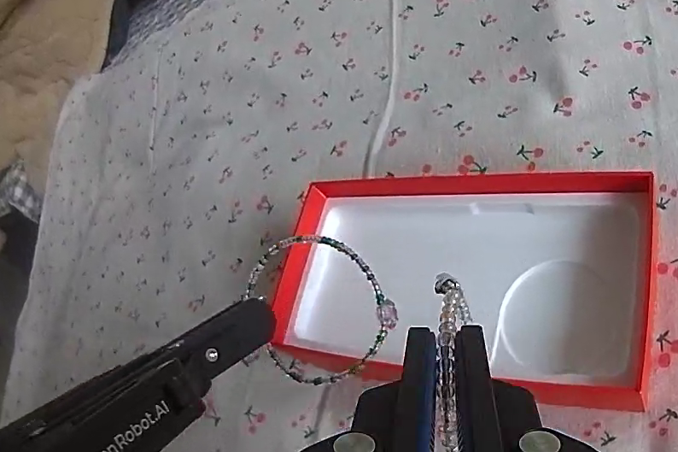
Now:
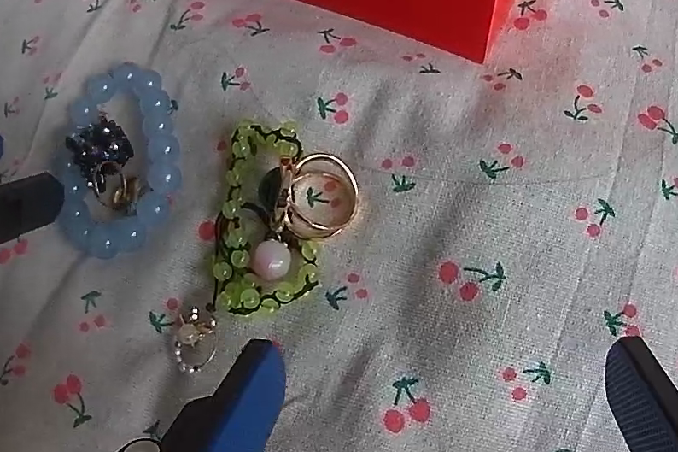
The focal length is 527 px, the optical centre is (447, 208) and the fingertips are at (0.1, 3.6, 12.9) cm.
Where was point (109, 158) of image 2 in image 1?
out of view
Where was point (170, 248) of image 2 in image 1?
out of view
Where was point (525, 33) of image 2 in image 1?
[670, 370]
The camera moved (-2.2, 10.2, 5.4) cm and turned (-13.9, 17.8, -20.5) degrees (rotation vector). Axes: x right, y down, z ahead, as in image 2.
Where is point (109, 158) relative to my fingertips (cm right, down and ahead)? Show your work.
In image 1: out of view, so can't triangulate
Depth ≈ 15.8 cm
Right of the camera ≈ -11.9 cm
Down from the camera ≈ -1.8 cm
From the fingertips = (right, down, depth) - fingertips = (-11.9, -1.8, 15.8) - (0.1, 3.6, 12.9) = (-12.0, -5.4, 2.9) cm
Would closing now pinch that exact spot? no
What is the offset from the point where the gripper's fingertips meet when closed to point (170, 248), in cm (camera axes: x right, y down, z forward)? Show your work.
In image 1: out of view, so can't triangulate
Depth ≈ 14.9 cm
Right of the camera ≈ -8.7 cm
Down from the camera ≈ 1.3 cm
From the fingertips = (right, down, depth) - fingertips = (-8.7, 1.3, 14.9) - (0.1, 3.6, 12.9) = (-8.8, -2.3, 2.0) cm
Would closing now pinch that exact spot? no
